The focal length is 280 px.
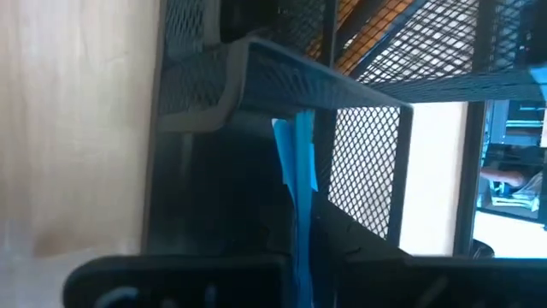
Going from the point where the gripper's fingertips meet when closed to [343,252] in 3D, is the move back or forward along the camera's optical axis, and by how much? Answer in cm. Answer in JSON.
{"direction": "back", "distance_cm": 5.0}

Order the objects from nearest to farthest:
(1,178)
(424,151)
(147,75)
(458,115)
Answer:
1. (1,178)
2. (147,75)
3. (424,151)
4. (458,115)

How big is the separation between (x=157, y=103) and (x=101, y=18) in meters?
0.03

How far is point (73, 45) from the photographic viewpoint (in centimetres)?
9.0

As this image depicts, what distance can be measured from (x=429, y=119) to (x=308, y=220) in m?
0.27

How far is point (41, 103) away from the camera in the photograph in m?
0.09

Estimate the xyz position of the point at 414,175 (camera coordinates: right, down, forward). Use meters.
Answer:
(0.144, 0.023, 0.278)

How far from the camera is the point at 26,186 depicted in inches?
3.30

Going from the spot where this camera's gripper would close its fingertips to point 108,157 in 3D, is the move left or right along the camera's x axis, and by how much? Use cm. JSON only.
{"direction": "left", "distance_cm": 7.0}

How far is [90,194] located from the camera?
0.312 feet

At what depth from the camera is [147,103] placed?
106 millimetres

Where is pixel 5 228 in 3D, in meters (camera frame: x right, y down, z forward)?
(-0.079, 0.022, 0.081)

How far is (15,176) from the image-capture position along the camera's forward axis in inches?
3.23

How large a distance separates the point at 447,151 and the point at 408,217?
0.12 m

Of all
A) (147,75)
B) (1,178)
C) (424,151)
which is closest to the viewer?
(1,178)

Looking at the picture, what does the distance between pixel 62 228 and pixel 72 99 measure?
1.67 inches

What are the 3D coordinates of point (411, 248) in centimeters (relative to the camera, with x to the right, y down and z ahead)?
(14.2, 9.7, 28.1)

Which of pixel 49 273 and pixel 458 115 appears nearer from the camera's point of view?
pixel 49 273

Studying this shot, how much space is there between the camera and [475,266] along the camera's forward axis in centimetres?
3.4

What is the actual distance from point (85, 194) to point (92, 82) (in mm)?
39

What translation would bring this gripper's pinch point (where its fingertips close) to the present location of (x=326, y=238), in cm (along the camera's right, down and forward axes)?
(0.3, 0.3, -4.1)

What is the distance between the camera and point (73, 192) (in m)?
0.09

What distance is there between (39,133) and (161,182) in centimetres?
4.1

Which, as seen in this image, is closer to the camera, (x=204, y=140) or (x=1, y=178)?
(x=1, y=178)

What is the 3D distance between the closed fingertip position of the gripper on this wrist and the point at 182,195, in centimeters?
4.9

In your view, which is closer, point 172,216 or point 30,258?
point 30,258

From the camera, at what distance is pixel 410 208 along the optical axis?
0.903ft
